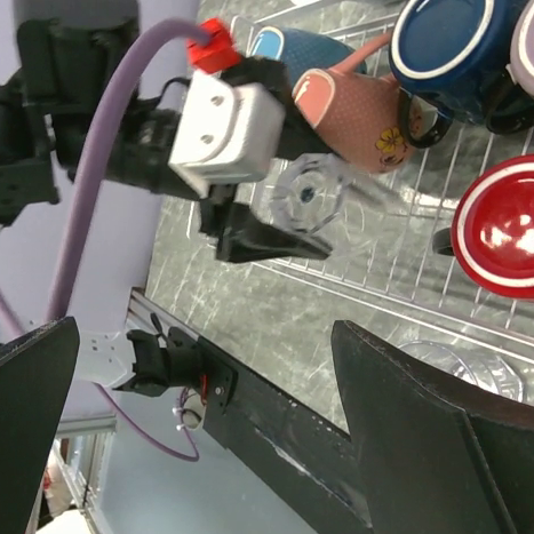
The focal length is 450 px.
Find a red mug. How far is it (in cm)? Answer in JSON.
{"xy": [512, 231], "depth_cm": 25.2}
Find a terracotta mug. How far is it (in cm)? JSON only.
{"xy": [350, 108], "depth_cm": 36.0}
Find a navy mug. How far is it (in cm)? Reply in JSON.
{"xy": [449, 48], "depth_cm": 29.2}
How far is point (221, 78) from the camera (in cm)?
21.7
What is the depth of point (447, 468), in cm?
7.2
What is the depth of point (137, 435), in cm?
89.0
